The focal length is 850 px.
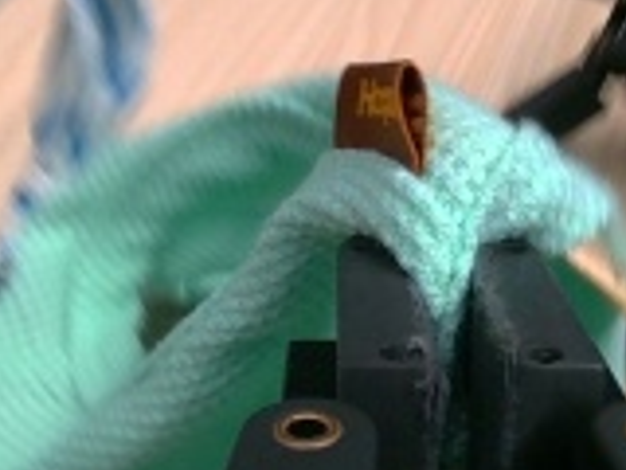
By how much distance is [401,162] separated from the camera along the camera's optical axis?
0.11 metres

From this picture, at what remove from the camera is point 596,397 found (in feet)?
0.25

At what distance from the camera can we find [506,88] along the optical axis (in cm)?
33.6

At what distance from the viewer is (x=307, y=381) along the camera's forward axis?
0.288ft

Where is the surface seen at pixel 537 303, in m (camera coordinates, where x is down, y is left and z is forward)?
(0.007, -0.024, 0.088)

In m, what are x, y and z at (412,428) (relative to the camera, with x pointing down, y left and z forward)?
(0.018, -0.009, 0.078)

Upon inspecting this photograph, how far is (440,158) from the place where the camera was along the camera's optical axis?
111mm

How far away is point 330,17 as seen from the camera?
35.2cm

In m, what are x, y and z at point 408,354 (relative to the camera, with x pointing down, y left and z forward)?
(0.011, -0.009, 0.080)

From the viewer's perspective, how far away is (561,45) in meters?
0.36

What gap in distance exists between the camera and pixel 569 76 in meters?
0.29

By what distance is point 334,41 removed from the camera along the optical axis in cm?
34.2
